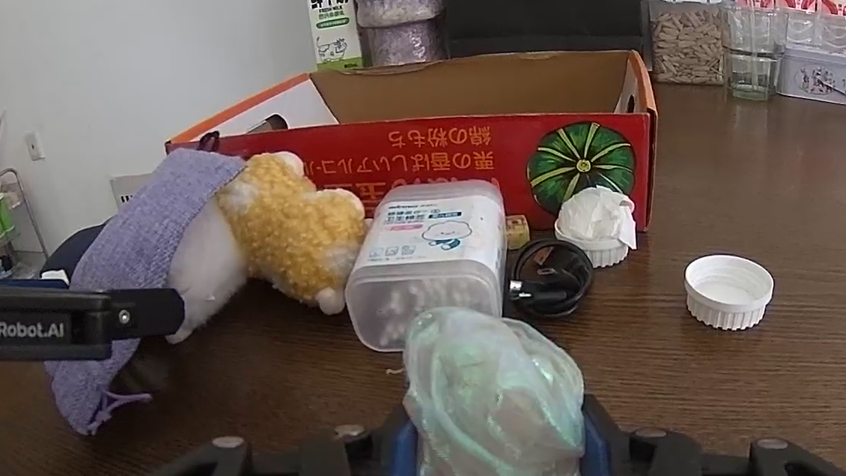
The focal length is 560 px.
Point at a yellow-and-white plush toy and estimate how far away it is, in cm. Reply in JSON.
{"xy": [274, 232], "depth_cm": 25.5}
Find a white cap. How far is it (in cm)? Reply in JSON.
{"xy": [728, 293], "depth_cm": 23.5}
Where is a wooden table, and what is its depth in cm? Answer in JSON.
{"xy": [835, 372], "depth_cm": 20.2}
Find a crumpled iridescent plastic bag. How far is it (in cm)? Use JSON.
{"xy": [491, 412], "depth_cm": 11.9}
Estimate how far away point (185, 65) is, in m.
0.946
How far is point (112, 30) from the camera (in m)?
0.941
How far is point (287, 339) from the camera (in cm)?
25.6
